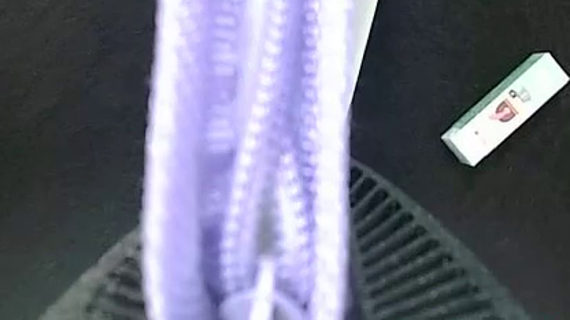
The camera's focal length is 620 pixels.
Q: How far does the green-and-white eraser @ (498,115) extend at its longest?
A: Roughly 6.2 centimeters
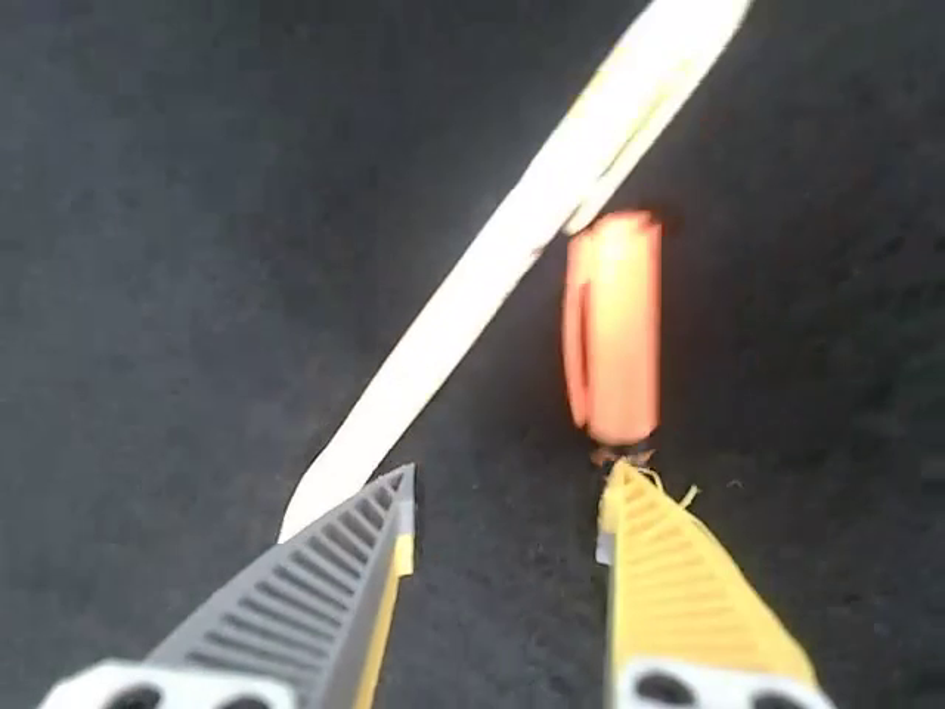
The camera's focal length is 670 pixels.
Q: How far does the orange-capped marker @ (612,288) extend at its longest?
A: Roughly 4.8 centimeters
